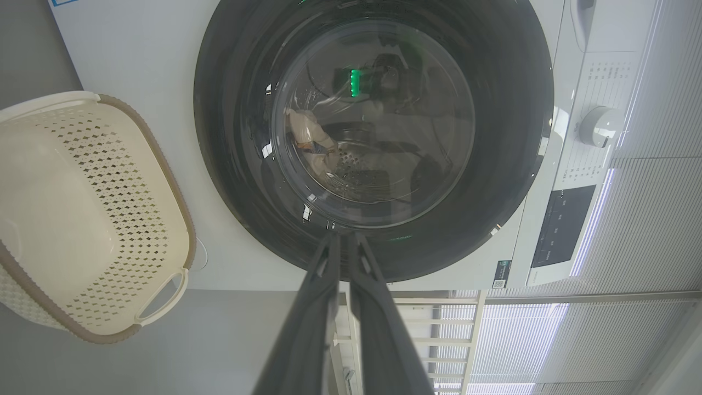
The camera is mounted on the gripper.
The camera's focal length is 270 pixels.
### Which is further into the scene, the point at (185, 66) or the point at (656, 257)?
the point at (656, 257)

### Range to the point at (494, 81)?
approx. 0.34 m

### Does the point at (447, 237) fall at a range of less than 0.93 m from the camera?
yes

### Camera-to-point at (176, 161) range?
approx. 0.43 m

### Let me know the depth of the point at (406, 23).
approx. 0.34 m

